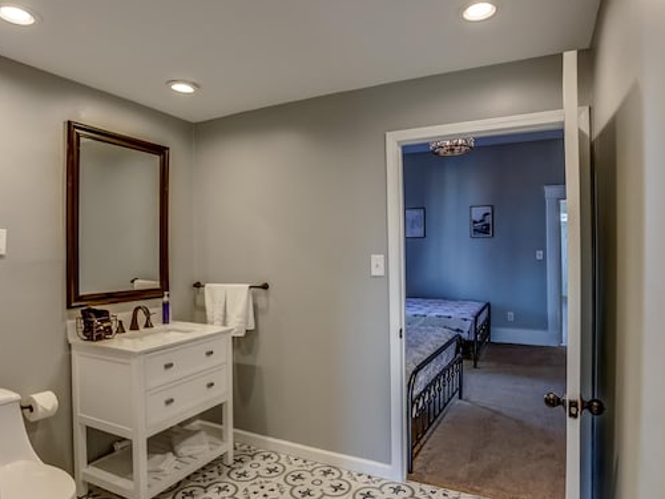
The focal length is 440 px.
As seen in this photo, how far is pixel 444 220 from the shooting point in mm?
6195

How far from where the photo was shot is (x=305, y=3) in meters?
1.69

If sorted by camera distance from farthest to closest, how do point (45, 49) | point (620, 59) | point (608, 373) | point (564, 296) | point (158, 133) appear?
point (564, 296), point (158, 133), point (45, 49), point (608, 373), point (620, 59)

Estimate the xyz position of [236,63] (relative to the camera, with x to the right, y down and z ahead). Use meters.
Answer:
(-0.48, -0.92, 2.21)

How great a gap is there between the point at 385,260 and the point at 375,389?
750 millimetres

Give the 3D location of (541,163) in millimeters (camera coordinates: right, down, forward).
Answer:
(2670, -1098, 5562)

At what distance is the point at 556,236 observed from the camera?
5.48 meters

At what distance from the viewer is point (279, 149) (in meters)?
2.85

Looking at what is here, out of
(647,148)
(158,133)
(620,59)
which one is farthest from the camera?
(158,133)

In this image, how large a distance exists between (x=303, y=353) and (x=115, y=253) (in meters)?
1.28

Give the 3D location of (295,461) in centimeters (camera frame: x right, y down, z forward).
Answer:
(-23, 133, 275)

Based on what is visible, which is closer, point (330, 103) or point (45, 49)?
point (45, 49)

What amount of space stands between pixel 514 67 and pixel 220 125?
1905 millimetres

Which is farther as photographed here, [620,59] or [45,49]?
[45,49]

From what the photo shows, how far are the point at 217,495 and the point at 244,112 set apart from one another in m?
2.32

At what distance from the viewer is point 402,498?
2.30 m

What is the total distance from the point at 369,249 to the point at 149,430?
148cm

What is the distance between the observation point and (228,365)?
2.72m

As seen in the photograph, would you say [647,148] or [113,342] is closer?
[647,148]

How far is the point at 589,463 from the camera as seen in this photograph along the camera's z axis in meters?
2.04

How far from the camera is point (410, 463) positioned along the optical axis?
2.56m

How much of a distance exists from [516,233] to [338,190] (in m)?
3.90

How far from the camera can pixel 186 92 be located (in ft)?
8.49
